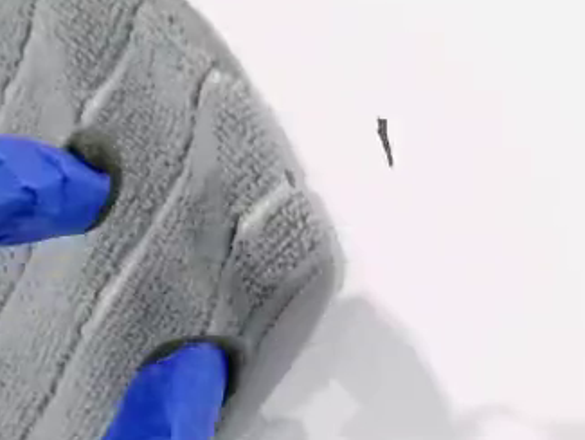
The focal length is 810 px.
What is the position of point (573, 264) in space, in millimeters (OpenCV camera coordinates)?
(48, 8, 141)

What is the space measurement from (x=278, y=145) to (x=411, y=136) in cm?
2.4

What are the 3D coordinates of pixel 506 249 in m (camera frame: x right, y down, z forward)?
(0.038, 0.005, 0.145)

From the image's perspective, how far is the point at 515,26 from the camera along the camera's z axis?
0.140 meters

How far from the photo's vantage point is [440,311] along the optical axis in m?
0.152

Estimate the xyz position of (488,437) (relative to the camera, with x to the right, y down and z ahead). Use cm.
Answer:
(3.7, 4.1, 15.1)

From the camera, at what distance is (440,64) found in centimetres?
14.6

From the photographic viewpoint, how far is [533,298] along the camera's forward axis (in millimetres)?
144

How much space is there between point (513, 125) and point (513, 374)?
0.045m

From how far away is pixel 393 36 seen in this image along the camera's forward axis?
14.9 centimetres

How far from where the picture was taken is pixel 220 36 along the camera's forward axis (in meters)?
0.159

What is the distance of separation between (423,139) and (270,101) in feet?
0.099

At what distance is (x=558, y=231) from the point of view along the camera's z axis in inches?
5.55

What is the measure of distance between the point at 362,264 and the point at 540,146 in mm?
39

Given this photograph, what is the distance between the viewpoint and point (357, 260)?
15.7 centimetres

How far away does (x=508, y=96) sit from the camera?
142mm

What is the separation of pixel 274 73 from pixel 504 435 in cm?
8.1
